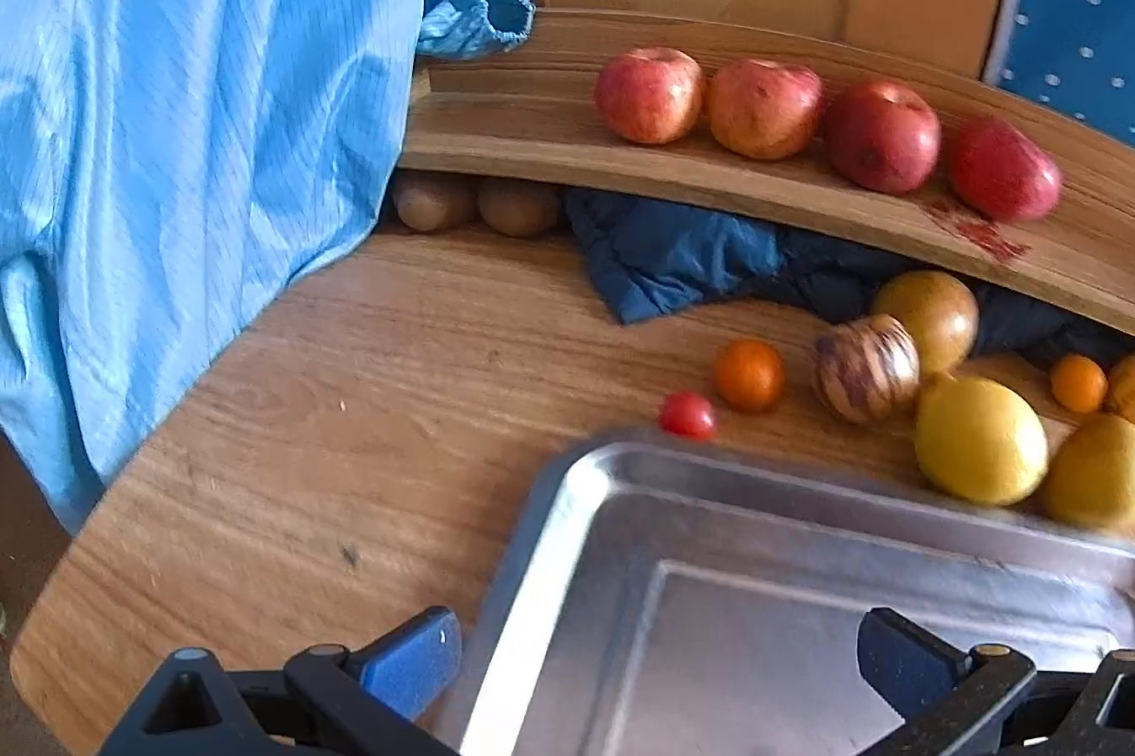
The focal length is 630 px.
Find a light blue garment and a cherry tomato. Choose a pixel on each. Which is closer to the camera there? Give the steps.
Light blue garment: at (191, 131), depth ≈ 21.8 cm
Cherry tomato: at (688, 415), depth ≈ 26.2 cm
Comparison: 21.8 < 26.2
Closer to the camera: light blue garment
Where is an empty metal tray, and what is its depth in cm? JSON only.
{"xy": [823, 489], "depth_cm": 24.6}
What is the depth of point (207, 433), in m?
0.258
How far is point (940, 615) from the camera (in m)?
0.224
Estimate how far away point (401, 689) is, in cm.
10.5
